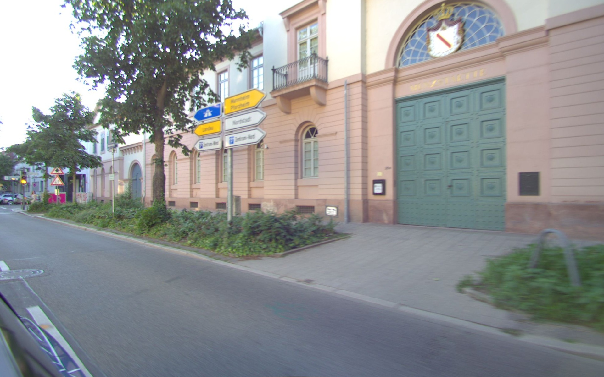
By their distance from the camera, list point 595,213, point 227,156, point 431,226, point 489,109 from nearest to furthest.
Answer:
point 595,213 < point 489,109 < point 431,226 < point 227,156

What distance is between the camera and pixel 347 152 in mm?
11900

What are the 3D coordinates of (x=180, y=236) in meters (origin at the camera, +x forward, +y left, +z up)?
(9.90, 3.67, -1.52)

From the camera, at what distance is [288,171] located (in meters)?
14.2

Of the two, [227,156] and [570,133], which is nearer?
[570,133]

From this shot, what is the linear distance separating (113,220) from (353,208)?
33.2 feet

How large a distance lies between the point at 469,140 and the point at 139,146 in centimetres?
2565

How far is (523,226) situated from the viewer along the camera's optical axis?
28.5 ft

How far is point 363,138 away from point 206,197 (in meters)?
11.6

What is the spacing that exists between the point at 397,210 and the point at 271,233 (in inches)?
231

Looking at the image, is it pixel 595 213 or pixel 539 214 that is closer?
pixel 595 213

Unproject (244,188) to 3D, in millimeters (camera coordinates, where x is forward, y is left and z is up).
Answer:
(17219, 2910, -47)

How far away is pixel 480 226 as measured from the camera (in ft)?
31.8

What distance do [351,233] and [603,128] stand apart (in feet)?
22.1

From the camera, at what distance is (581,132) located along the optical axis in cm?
764

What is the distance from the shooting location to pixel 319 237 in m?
8.79

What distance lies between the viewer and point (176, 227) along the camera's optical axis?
1088cm

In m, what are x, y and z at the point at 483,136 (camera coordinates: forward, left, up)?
(9.67, -5.75, 1.51)

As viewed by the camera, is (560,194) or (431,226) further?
(431,226)

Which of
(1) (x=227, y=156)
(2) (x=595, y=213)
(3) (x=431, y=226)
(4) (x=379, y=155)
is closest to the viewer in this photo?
(2) (x=595, y=213)

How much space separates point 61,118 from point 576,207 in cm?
2420

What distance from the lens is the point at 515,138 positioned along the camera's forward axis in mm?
8899

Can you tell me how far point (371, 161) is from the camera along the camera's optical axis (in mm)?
11911
